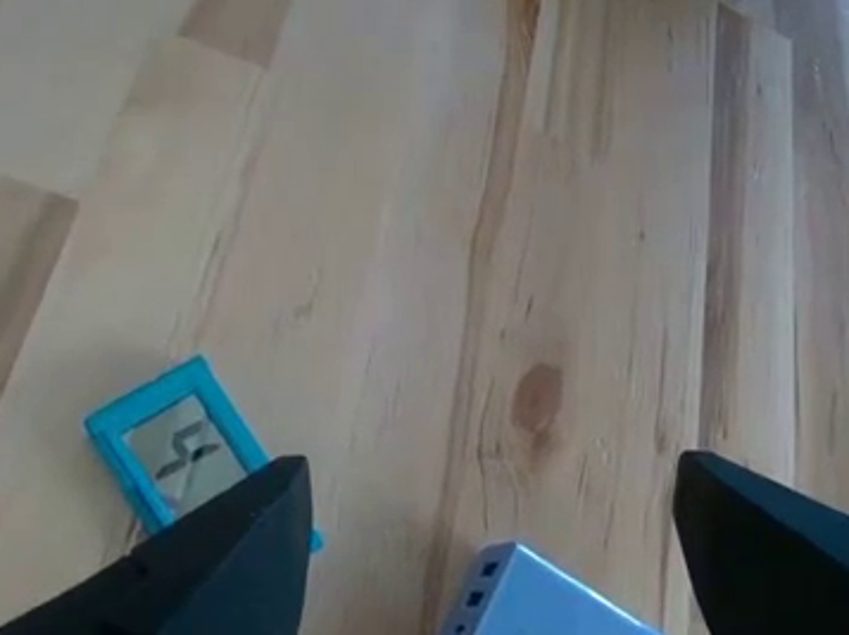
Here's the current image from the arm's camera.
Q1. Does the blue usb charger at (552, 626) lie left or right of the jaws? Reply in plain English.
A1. Relative to the end effector, the blue usb charger at (552, 626) falls on the right.

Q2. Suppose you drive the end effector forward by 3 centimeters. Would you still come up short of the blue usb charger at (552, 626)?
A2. Yes.

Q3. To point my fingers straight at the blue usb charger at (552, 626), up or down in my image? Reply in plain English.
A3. To point right at the blue usb charger at (552, 626), the image-frame shift for the gripper is down.

